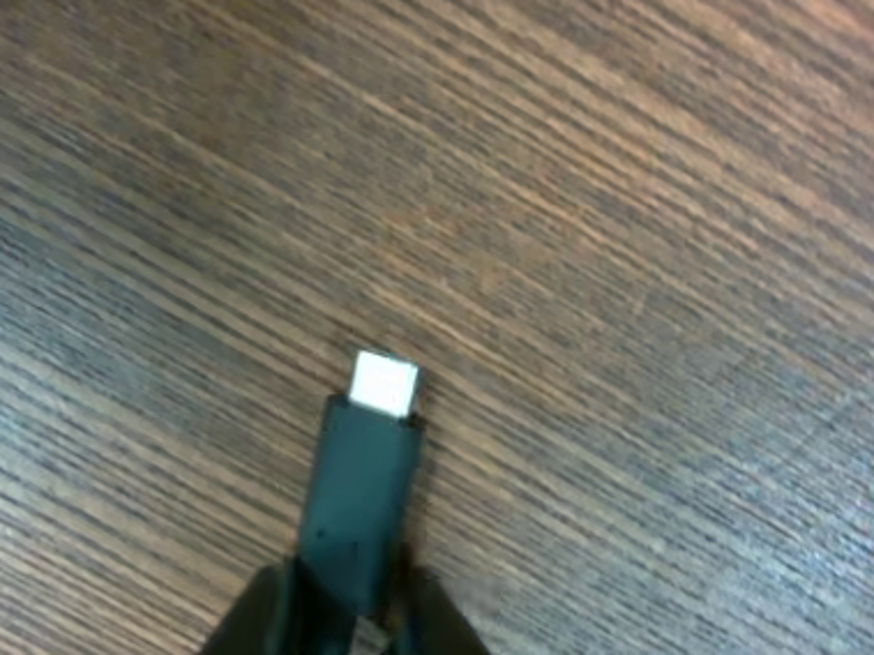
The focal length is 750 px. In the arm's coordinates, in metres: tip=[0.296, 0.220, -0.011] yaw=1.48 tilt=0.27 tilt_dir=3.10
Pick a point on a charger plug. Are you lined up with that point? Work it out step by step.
Charger plug: at (365, 490)
Where the gripper would land: (344, 602)
Offset right in the image ≈ 0.003 m
Offset up in the image ≈ 0.016 m
Image right, in the arm's axes = (cos(yaw), sin(yaw)) = (cos(1.48), sin(1.48)) = (0.091, 0.996)
Image up, in the arm's axes = (-sin(yaw), cos(yaw)) = (-0.996, 0.091)
Move = offset right × image right + offset up × image up = 0.003 × (0.091, 0.996) + 0.016 × (-0.996, 0.091) = (-0.016, 0.004) m
Target = tip + move = (0.296, 0.220) + (-0.016, 0.004) = (0.280, 0.224) m
Length of the move = √((-0.016)² + 0.004²) = 0.016 m
Lined up (within 0.02 m)? 0.016 < 0.02, so yes
